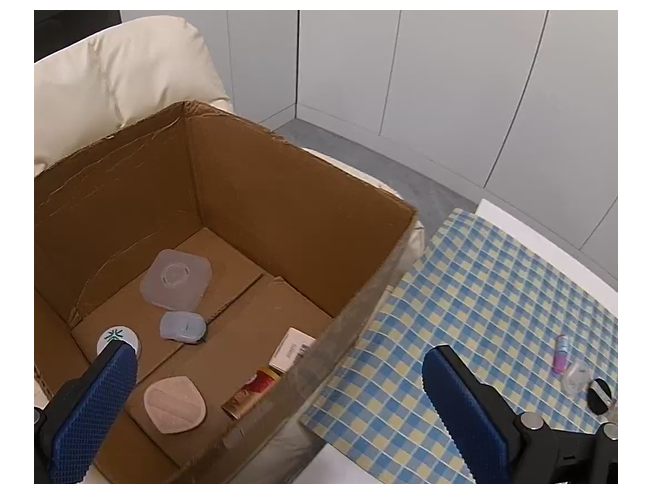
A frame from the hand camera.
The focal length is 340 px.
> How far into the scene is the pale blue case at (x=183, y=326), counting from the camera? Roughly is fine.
380 millimeters.
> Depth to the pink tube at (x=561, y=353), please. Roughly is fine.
369 millimeters.
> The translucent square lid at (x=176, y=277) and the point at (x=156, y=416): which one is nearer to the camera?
The point at (x=156, y=416).
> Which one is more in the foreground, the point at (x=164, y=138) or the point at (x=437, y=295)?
The point at (x=164, y=138).
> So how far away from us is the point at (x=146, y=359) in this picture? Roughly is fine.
358 millimeters.
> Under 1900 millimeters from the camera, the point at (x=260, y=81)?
Yes.
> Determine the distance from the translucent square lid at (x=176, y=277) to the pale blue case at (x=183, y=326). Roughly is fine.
68 millimeters.
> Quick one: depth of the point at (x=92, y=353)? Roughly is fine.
345 millimeters.
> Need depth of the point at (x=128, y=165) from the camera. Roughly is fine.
340 millimeters.
